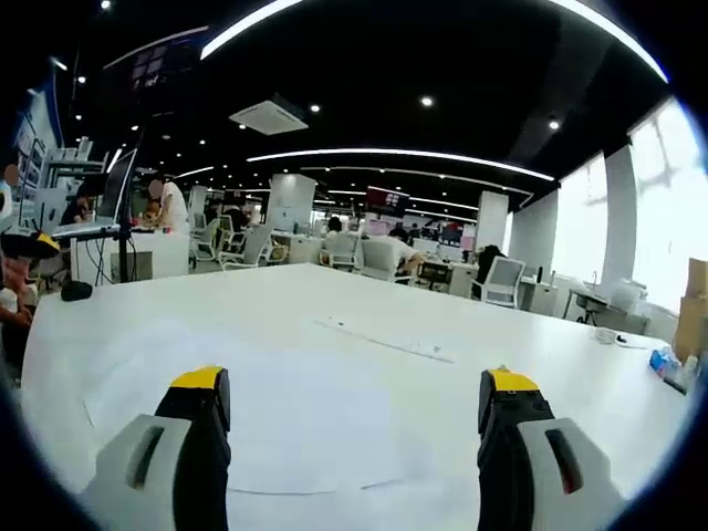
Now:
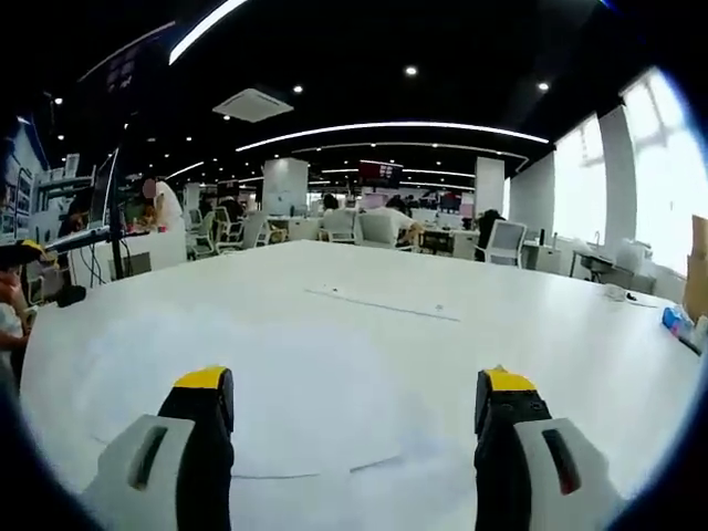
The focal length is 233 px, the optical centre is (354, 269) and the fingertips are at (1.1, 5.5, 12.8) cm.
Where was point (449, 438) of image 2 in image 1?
[446, 468]
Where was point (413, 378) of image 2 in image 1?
[412, 415]
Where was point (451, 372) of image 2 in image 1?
[447, 410]
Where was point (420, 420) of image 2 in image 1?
[418, 452]
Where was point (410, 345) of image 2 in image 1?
[410, 384]
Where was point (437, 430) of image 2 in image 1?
[434, 461]
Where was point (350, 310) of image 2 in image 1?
[351, 342]
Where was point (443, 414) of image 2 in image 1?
[439, 447]
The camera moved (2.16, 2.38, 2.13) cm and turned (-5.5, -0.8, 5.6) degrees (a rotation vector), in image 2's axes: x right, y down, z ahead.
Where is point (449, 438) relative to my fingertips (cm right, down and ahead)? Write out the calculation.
Match in image 1: (446, 468)
Lens distortion: too large to triangulate
Depth by eye ≈ 13.3 cm
Right of the camera ≈ 7.3 cm
Down from the camera ≈ 13.1 cm
Offset = (right, down, depth) − fingertips = (7.3, 13.1, 13.3) − (1.1, 5.5, 12.8) = (6.2, 7.6, 0.5) cm
Between the fingers? no
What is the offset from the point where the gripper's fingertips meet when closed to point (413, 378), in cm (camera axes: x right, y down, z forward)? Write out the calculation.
Match in image 1: (412, 415)
Lens distortion: too large to triangulate
Depth by eye ≈ 21.0 cm
Right of the camera ≈ 5.9 cm
Down from the camera ≈ 11.0 cm
Offset = (right, down, depth) − fingertips = (5.9, 11.0, 21.0) − (1.1, 5.5, 12.8) = (4.8, 5.5, 8.2) cm
Between the fingers? no
